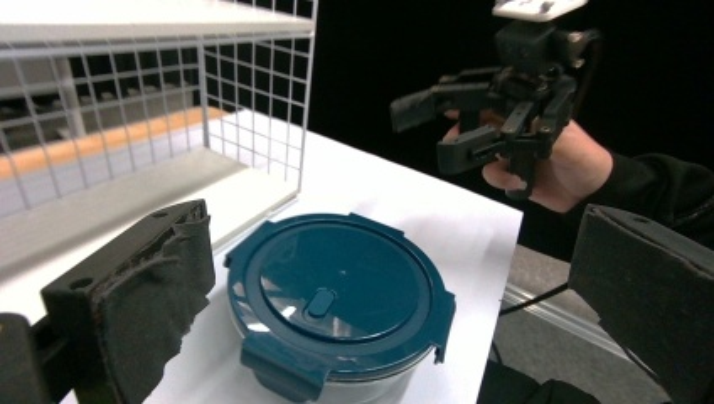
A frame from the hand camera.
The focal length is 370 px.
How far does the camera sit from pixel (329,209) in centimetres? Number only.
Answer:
43.9
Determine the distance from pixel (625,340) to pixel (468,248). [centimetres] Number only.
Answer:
35.2
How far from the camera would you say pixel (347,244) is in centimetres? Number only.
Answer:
27.8
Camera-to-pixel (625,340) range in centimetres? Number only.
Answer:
7.6
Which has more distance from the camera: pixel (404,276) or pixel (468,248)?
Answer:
pixel (468,248)
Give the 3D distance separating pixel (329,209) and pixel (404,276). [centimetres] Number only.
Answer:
19.7
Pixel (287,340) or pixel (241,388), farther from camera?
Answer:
pixel (241,388)
